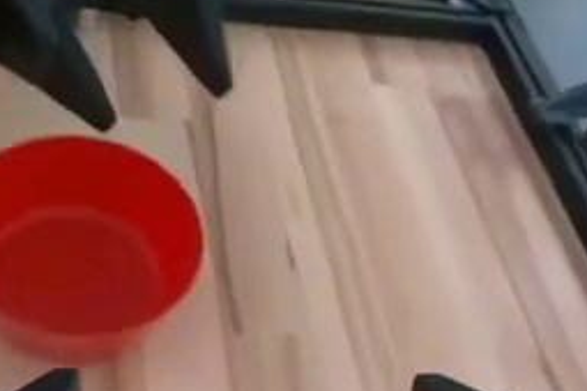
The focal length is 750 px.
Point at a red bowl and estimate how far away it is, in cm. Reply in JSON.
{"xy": [74, 219], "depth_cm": 40.6}
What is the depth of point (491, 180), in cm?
49.6
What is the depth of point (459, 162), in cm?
50.0
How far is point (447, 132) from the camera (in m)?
0.515
